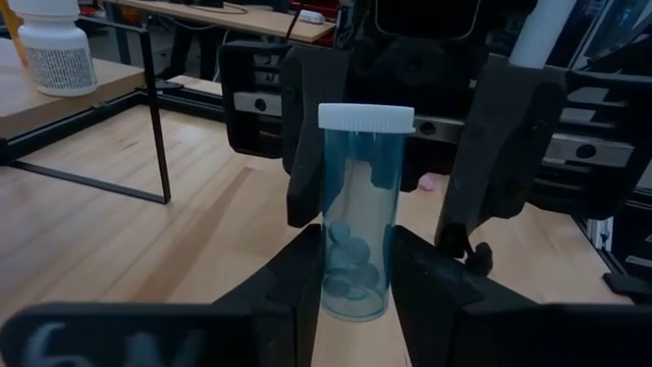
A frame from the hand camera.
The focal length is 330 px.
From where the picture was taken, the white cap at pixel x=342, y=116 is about 0.088 meters away.
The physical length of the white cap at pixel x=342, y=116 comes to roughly 0.026 meters.
